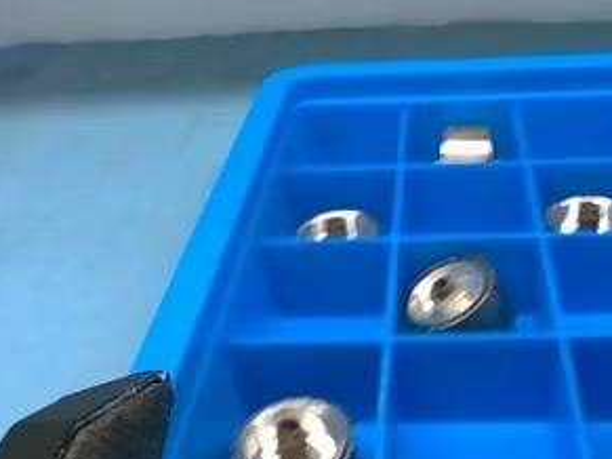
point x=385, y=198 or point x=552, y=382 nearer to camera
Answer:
point x=552, y=382
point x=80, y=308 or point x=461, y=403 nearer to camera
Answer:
point x=461, y=403
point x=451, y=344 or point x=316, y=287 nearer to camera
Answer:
point x=451, y=344
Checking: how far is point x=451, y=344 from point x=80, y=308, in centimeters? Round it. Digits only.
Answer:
17
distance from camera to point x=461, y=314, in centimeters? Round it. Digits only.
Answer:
26
